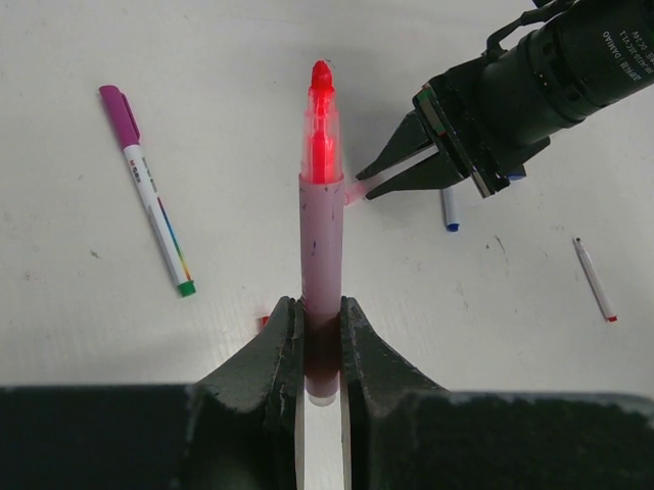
Operator: Please compute the straight-line distance between the spot at (x=11, y=86) and the spot at (x=112, y=107).
Options: 9.1 centimeters | 2.1 centimeters | 3.5 centimeters | 5.6 centimeters
Robot: 5.6 centimeters
Operator: Distance of the spot at (x=39, y=364) from the lens?
Options: 47.8 centimeters | 23.2 centimeters | 11.3 centimeters
Robot: 23.2 centimeters
Operator: Which one is farther, camera-wise: the spot at (x=637, y=43) or the spot at (x=112, y=107)?
Options: the spot at (x=112, y=107) | the spot at (x=637, y=43)
Robot: the spot at (x=112, y=107)
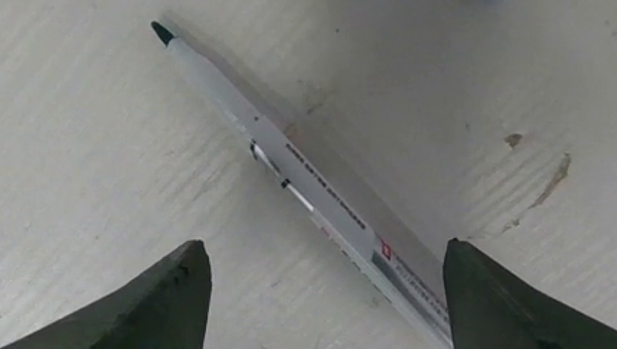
Operator: Please compute the straight-line distance between the spot at (x=270, y=72) and the spot at (x=242, y=153).
Options: 2.3 centimeters | 3.7 centimeters
Robot: 2.3 centimeters
Operator: Distance of the spot at (x=242, y=153) from the lens?
Options: 50.6 centimeters | 10.0 centimeters | 17.1 centimeters | 29.5 centimeters
Robot: 17.1 centimeters
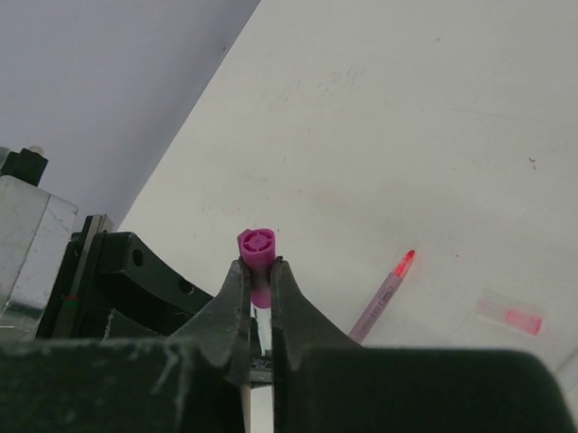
Operator: Please compute the straight-line distance between the spot at (x=262, y=20) and the spot at (x=196, y=146).
Options: 101.6 centimeters | 48.5 centimeters | 11.1 centimeters | 23.2 centimeters
Robot: 23.2 centimeters
Operator: Distance of the spot at (x=546, y=43) from the lens?
Options: 16.9 centimeters | 78.0 centimeters | 7.8 centimeters | 36.3 centimeters
Robot: 36.3 centimeters
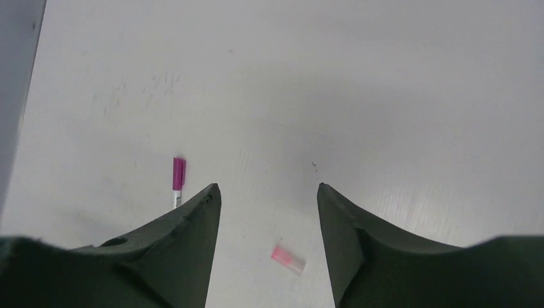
Operator: Please compute the straight-line distance between the spot at (x=342, y=157) and the spot at (x=513, y=15).
Options: 10.5 centimeters | 5.4 centimeters | 20.5 centimeters | 40.2 centimeters
Robot: 20.5 centimeters
Operator: Distance of the spot at (x=216, y=147) from the lens?
Options: 35.1 centimeters | 50.0 centimeters
Robot: 35.1 centimeters
